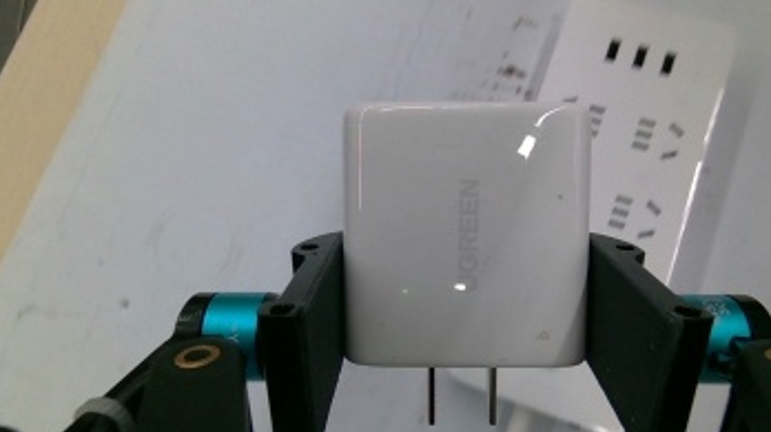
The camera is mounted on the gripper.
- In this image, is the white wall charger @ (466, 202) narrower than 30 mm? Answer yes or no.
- No
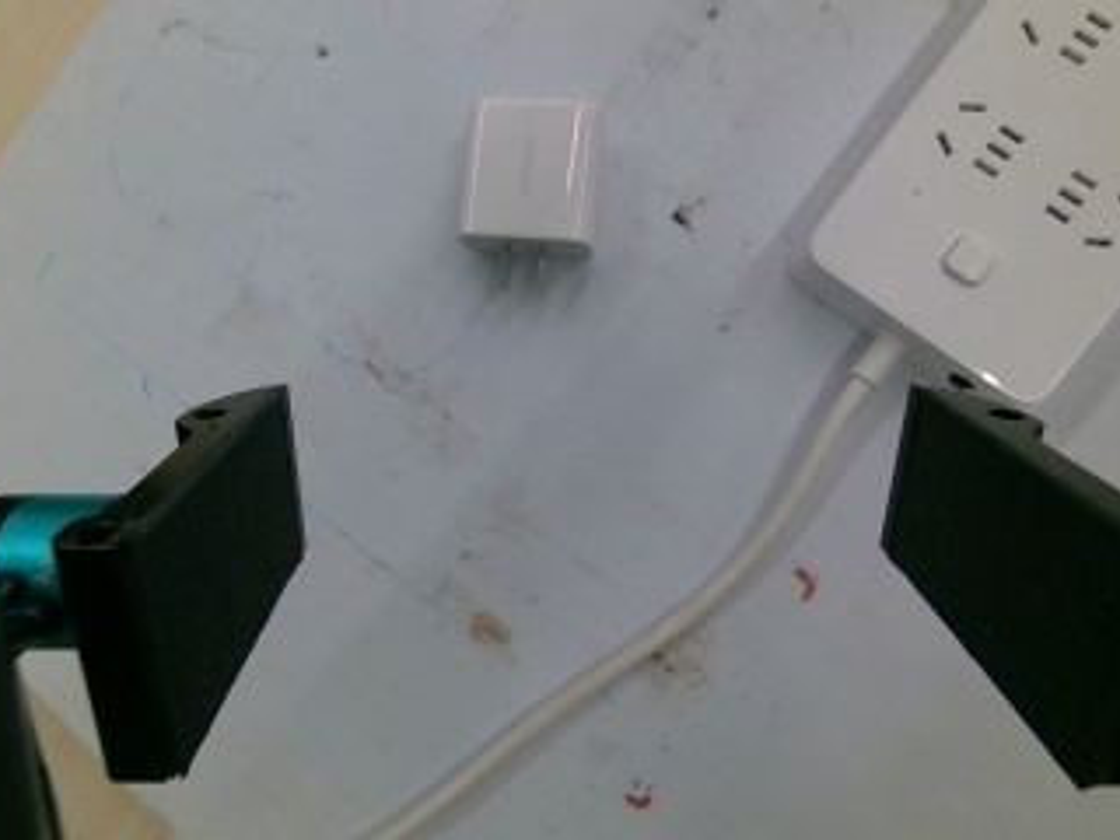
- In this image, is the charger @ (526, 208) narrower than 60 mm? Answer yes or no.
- Yes
